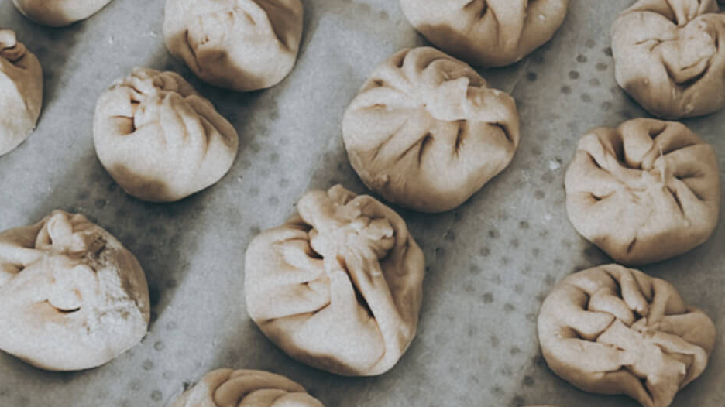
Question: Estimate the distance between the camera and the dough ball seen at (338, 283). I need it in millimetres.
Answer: 472 mm.

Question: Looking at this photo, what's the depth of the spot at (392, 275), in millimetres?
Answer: 481 mm.

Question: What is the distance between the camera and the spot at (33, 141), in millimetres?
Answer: 512 mm.

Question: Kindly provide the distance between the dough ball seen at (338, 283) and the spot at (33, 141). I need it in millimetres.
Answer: 125 mm.

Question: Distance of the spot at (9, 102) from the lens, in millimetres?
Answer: 495 mm.

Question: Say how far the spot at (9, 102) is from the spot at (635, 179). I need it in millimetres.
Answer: 216 mm.

